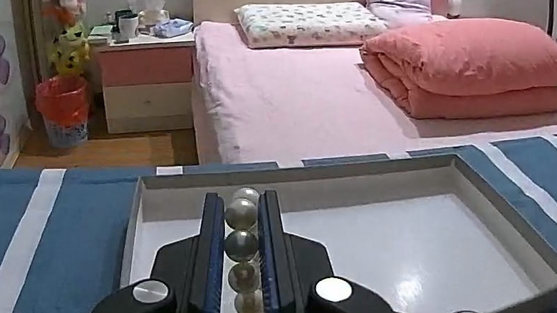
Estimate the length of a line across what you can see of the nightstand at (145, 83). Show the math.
True span ≈ 46.1 cm
Opposite edges: (142, 34), (148, 130)
Span in pixels = √((148 − 142)² + (130 − 34)²) = 96 px
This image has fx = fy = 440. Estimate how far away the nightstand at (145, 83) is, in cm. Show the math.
Depth = focal length × true span / span in pixels = 440 × 46.1 / 96 = 211.3 cm
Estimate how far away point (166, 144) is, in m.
1.995
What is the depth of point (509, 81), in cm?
119.8
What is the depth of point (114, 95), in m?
2.011
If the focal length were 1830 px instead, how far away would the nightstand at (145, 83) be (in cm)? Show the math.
Depth = focal length × true span / span in pixels = 1830 × 46.1 / 96 = 878.8 cm
